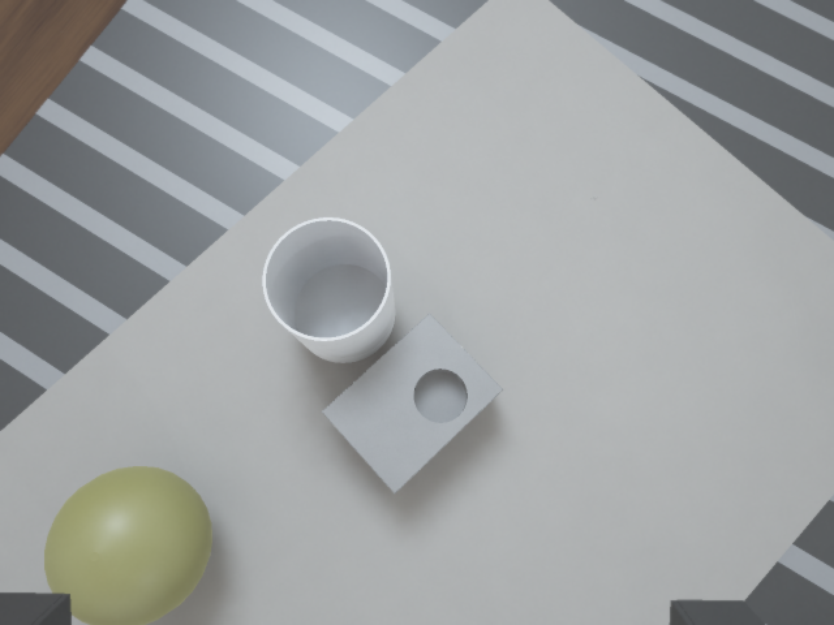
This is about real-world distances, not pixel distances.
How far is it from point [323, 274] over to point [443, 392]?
About 0.091 m
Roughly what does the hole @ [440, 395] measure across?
About 0.025 m
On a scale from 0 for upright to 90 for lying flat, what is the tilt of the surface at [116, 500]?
About 53°
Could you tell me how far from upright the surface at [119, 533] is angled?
About 68°
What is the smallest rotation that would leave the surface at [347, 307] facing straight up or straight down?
About 0°
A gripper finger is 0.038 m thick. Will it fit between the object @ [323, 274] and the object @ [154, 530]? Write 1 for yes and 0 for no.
1
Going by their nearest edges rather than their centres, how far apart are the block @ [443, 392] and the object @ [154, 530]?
About 0.066 m
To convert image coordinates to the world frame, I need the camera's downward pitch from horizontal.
About 78°
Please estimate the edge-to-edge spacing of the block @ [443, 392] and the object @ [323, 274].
About 0.009 m
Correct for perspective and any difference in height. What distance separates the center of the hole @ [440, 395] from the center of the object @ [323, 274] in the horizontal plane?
About 0.067 m
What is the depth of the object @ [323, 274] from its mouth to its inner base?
About 0.065 m
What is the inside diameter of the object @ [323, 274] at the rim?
About 0.051 m
